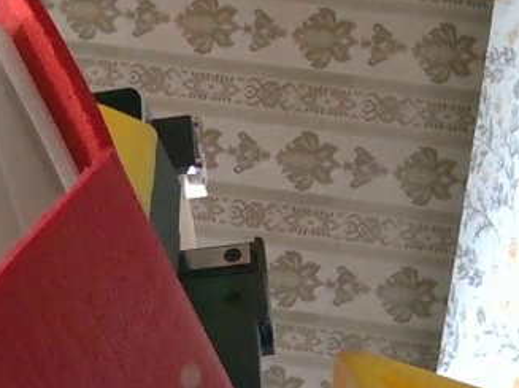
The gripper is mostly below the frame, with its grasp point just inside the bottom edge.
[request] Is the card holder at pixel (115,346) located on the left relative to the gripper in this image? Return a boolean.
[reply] true
